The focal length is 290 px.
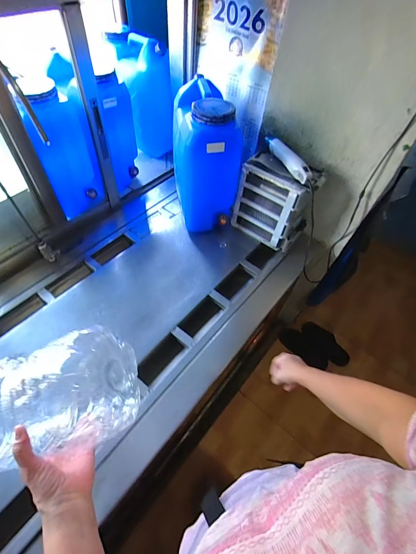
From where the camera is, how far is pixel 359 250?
1.181 m

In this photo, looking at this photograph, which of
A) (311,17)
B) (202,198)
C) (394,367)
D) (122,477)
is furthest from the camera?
(394,367)

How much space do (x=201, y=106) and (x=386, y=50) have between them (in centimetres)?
45.9

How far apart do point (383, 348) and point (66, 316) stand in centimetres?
177.1

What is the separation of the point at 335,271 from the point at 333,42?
31.40 inches

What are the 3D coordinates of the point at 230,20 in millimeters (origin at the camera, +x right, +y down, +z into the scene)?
(69, -806, 897)

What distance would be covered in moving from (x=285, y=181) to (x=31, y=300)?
86.8cm

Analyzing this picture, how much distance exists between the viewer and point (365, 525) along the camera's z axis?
8.32 inches

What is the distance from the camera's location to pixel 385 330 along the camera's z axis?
1745 millimetres

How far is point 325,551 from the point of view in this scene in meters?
0.208

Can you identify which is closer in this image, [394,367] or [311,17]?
[311,17]

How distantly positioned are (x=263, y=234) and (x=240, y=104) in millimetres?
474

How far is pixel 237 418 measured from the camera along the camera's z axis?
53.40 inches

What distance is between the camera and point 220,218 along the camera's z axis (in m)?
1.083

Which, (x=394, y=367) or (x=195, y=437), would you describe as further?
(x=394, y=367)

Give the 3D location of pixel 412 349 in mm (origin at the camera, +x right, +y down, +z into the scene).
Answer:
(1183, 417, 1650)

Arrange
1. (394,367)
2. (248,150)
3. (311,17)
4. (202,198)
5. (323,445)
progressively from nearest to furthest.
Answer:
(311,17) < (202,198) < (248,150) < (323,445) < (394,367)

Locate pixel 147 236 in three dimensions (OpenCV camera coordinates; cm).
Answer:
(-23.5, -15.7, 110.0)

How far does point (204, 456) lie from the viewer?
126.4cm

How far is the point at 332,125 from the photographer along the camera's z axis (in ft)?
2.782

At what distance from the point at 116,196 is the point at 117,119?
26.8 centimetres

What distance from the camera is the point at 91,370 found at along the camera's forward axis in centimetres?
38.3

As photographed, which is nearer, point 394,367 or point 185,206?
point 185,206
